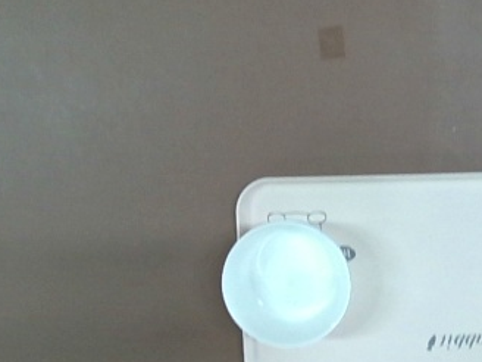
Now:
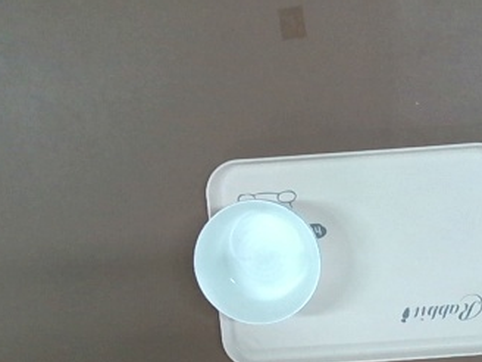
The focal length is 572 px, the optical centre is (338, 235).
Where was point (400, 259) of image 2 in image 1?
[429, 286]
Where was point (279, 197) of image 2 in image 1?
[309, 218]
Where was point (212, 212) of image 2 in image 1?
[241, 230]
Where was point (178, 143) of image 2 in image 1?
[210, 158]
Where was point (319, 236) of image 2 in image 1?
[348, 258]
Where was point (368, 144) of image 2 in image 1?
[402, 169]
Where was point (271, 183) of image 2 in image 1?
[302, 203]
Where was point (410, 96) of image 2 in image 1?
[448, 121]
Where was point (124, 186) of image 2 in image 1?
[153, 199]
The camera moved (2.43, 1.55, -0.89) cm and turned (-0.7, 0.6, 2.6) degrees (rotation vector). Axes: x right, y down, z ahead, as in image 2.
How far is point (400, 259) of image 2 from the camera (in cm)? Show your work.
Same point in image 1: (429, 286)
Lens distortion: small
Without the rotation = (429, 286) rotated by (0.7, -0.6, -2.6) degrees = (425, 275)
Shift in x = 425 - 400 = 25 px
Pixels from centre = 425 - 338 = 87 px
Depth = (focal length * move right - pixels from centre * move ahead) / shift = (572 * 2.43 - 87 * (-0.89)) / 25 = (1389.96 - (-77.43)) / 25 = 1467.39 / 25 = 58.7 cm
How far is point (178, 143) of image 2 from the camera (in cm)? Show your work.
Same point in image 1: (210, 158)
Lens distortion: small
Without the rotation = (210, 158) rotated by (0.7, -0.6, -2.6) degrees = (200, 157)
Shift in x = 200 - 178 = 22 px
Pixels from centre = 200 - 338 = -138 px
Depth = (focal length * move right - pixels from centre * move ahead) / shift = (572 * 2.43 - (-138) * (-0.89)) / 22 = (1389.96 - 122.82) / 22 = 1267.14 / 22 = 57.6 cm
